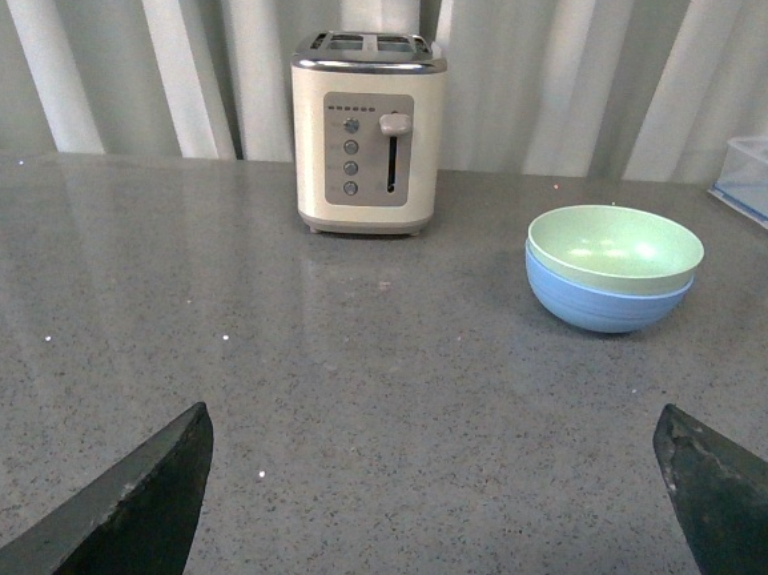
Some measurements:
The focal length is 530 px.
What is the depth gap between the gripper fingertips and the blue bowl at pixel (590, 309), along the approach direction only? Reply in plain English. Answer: The fingertips would come level with the blue bowl at pixel (590, 309) after a forward move of 0.284m.
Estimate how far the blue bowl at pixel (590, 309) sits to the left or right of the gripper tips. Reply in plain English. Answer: The lateral move that lines the hand up with the blue bowl at pixel (590, 309) is 0.158m right.
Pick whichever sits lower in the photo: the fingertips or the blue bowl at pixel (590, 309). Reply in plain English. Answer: In the photo, the fingertips appear lower than the blue bowl at pixel (590, 309).
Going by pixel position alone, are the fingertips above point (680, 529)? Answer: Yes.
